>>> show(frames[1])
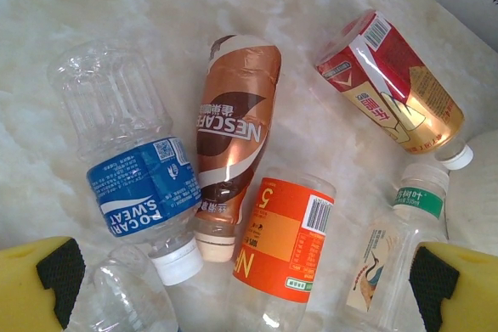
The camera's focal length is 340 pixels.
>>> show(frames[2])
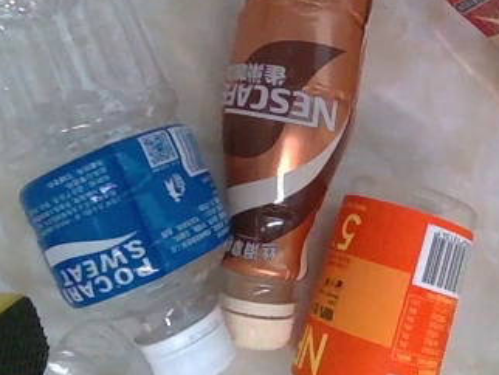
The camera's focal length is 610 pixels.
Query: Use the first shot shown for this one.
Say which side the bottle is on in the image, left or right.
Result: left
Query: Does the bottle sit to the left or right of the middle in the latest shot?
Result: left
